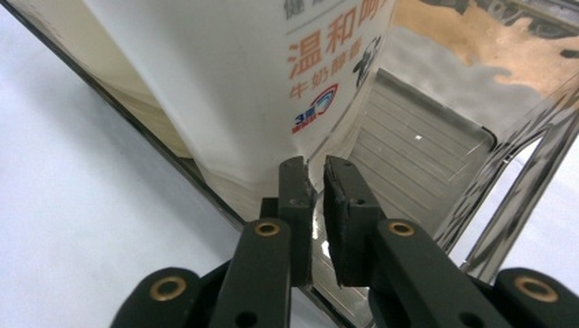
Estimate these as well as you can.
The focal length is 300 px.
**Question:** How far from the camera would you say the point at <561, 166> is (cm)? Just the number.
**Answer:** 17.8

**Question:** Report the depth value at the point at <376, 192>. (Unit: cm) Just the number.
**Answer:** 17.5

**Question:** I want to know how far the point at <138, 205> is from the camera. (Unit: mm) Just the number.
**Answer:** 179

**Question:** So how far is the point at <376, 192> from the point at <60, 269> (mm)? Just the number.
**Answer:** 184

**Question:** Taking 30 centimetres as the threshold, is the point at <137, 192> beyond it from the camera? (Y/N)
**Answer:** N

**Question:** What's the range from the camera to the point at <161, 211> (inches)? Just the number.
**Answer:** 7.0

